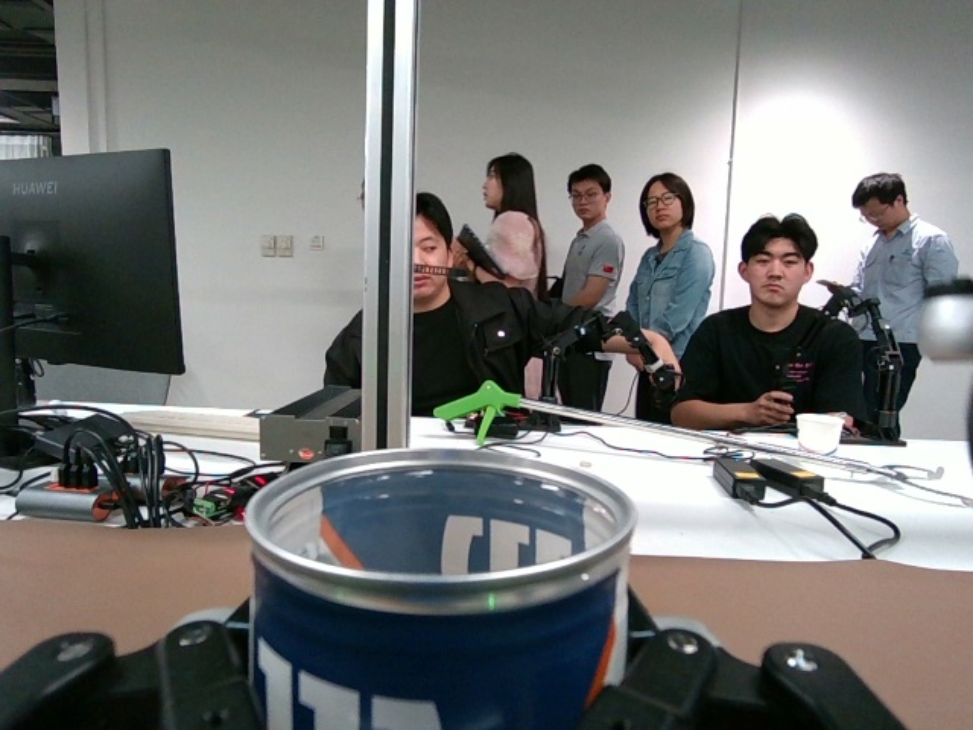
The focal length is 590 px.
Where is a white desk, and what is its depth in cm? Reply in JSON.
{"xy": [668, 502], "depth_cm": 79.0}
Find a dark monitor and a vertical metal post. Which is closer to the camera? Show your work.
Dark monitor: pixel (91, 259), depth ≈ 85.0 cm
Vertical metal post: pixel (391, 213), depth ≈ 52.1 cm
Comparison: 52.1 < 85.0
Closer to the camera: vertical metal post
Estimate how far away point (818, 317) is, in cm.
154.8
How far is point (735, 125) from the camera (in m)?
3.328
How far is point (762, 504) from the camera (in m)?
0.768
